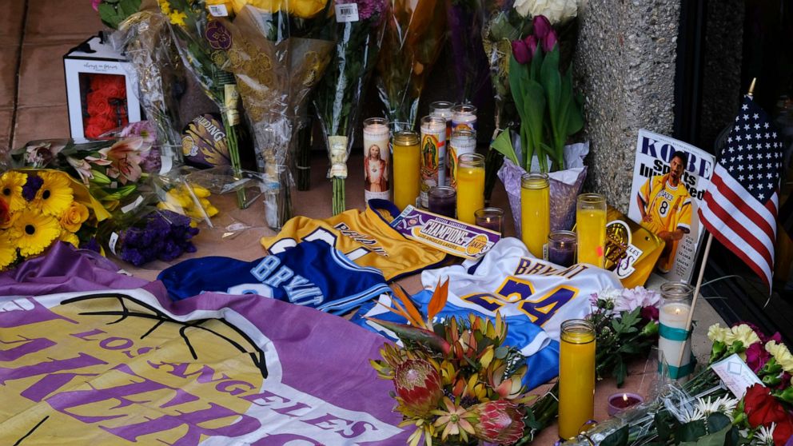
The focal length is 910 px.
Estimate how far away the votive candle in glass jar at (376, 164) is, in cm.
319.1
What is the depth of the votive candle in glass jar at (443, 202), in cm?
305.5
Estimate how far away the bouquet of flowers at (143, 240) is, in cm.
296.3
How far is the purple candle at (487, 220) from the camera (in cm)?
290.6
